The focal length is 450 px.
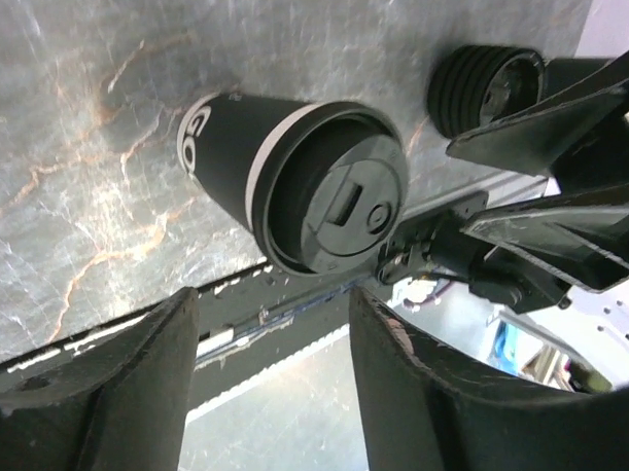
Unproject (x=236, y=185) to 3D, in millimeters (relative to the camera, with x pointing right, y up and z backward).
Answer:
(-37, 24, -209)

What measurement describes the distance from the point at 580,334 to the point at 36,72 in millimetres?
477

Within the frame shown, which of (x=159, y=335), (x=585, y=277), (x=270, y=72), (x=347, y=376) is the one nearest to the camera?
(x=159, y=335)

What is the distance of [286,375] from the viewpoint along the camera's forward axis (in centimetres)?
45.1

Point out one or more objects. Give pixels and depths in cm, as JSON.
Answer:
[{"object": "takeout coffee", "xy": [318, 186], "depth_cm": 18.8}]

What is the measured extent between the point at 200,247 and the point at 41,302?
0.108 meters

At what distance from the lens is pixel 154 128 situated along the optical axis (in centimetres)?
25.8

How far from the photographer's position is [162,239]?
291 millimetres

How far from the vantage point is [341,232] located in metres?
0.213

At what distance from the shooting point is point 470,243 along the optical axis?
1.600 ft

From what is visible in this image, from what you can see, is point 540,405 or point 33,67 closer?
point 540,405

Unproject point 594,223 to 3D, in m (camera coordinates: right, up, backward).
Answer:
(0.135, 0.006, -0.225)

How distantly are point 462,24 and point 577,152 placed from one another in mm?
211

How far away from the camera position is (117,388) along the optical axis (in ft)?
0.228

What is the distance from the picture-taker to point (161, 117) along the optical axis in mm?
258

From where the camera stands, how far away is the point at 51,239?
9.48 inches

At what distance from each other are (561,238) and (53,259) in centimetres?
27.7

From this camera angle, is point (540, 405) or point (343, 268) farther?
point (343, 268)
